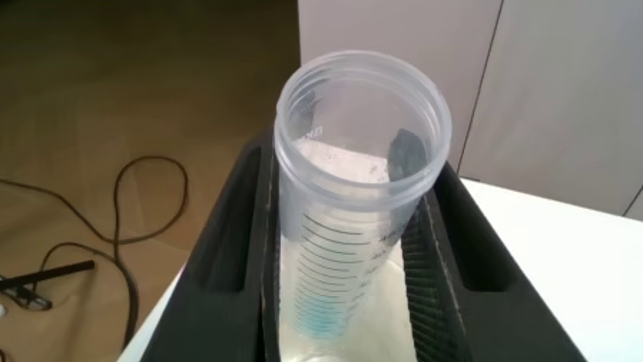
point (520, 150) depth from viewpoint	112 cm
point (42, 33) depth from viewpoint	201 cm
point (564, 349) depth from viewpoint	7 cm
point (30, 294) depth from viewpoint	105 cm
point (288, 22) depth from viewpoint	200 cm
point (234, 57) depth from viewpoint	182 cm
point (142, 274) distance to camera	114 cm
